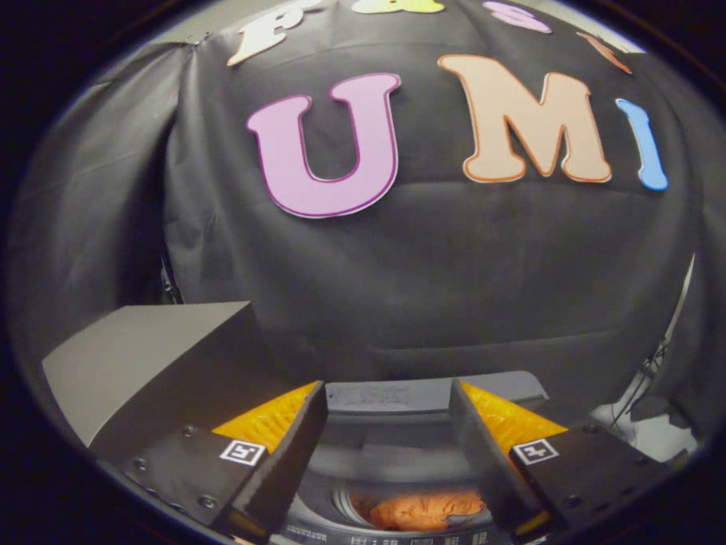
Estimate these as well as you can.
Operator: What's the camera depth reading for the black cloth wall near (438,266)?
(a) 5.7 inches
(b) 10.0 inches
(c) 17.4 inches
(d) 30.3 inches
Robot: c
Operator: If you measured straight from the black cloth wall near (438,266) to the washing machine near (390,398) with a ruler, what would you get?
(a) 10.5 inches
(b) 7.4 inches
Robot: a
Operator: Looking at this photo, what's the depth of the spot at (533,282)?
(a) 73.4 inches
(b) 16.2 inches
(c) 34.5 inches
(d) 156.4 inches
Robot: b
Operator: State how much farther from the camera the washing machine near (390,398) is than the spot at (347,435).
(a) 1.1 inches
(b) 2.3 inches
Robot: b
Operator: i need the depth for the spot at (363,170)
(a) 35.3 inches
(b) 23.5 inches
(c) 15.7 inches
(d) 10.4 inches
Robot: c
